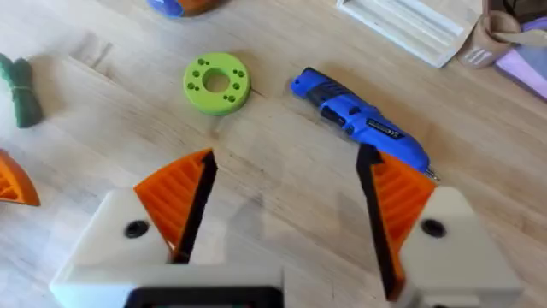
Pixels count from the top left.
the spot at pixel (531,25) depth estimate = 43.2 cm.
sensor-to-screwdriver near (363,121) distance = 40.3 cm.
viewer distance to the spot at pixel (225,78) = 45.4 cm.
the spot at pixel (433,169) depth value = 43.4 cm.
